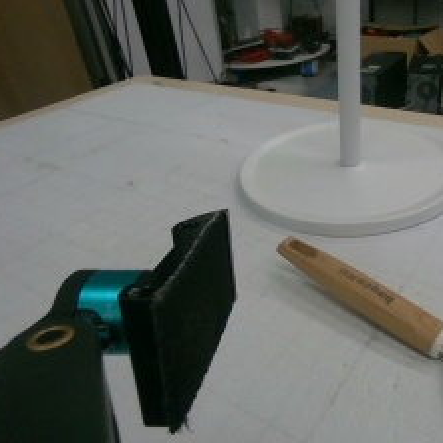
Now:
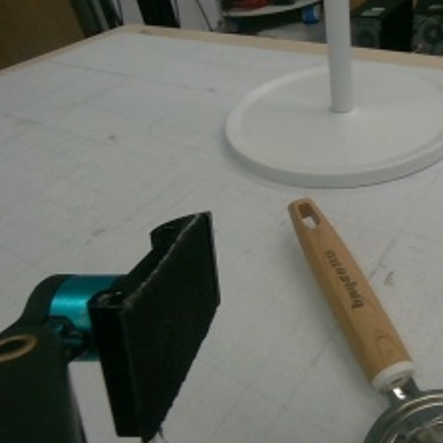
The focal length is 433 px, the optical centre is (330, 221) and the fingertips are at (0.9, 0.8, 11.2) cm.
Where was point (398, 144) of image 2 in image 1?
[403, 196]
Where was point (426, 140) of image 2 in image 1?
[429, 193]
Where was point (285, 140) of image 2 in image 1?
[297, 190]
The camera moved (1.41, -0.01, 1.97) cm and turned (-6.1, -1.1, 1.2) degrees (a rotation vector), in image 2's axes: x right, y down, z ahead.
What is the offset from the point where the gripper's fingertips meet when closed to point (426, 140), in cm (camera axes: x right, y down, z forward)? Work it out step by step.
Match in image 1: (429, 193)
Lens distortion: small
With the camera's turn undone = (429, 193) rotated by (6.1, 1.1, -1.2) degrees = (438, 144)
Shift in x = 438 - 426 = 12 px
Pixels from centre = 438 - 330 = 108 px
Depth = (focal length * move right - pixels from centre * move ahead) / shift = (433 * 1.41 - 108 * 1.97) / 12 = (610.53 - 212.76) / 12 = 397.77 / 12 = 33.1 cm
Right of the camera = (x - centre x) * depth / focal length = (426 - 330) * 33.1 / 433 = 7.3 cm
Down from the camera = (y - centre y) * depth / focal length = (140 - 221) * 33.1 / 433 = -6.2 cm
Offset = (right, down, depth) - fingertips = (7.3, -6.2, 33.1) - (0.9, 0.8, 11.2) = (6.4, -7.0, 21.9) cm
Would closing now pinch that exact spot? no
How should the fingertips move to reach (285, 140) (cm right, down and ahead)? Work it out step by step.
Match in image 1: (297, 190)
Lens distortion: small
With the camera's turn undone = (297, 190) rotated by (6.1, 1.1, -1.2) degrees = (304, 144)
Shift in x = 304 - 285 = 19 px
Pixels from centre = 304 - 330 = -26 px
Depth = (focal length * move right - pixels from centre * move ahead) / shift = (433 * 1.41 - (-26) * 1.97) / 19 = (610.53 - (-51.22)) / 19 = 661.75 / 19 = 34.8 cm
Right of the camera = (x - centre x) * depth / focal length = (285 - 330) * 34.8 / 433 = -3.6 cm
Down from the camera = (y - centre y) * depth / focal length = (140 - 221) * 34.8 / 433 = -6.5 cm
Offset = (right, down, depth) - fingertips = (-3.6, -6.5, 34.8) - (0.9, 0.8, 11.2) = (-4.5, -7.3, 23.6) cm
Would closing now pinch that exact spot? no
